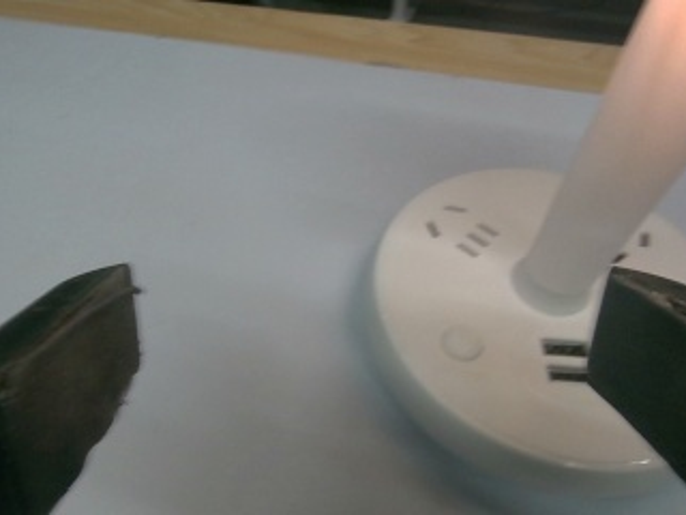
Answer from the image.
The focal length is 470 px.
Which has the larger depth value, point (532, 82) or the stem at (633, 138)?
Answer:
Point (532, 82)
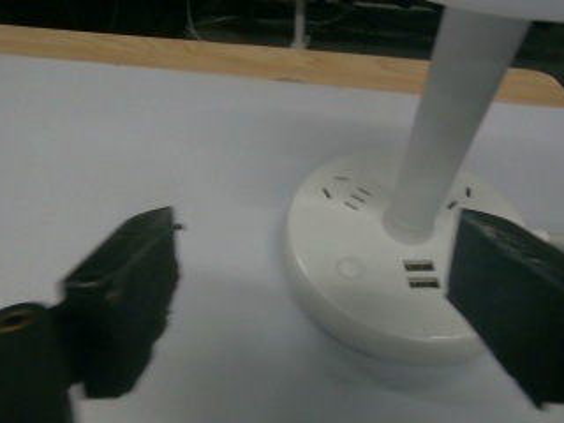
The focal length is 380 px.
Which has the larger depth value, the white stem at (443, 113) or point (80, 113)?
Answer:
Point (80, 113)
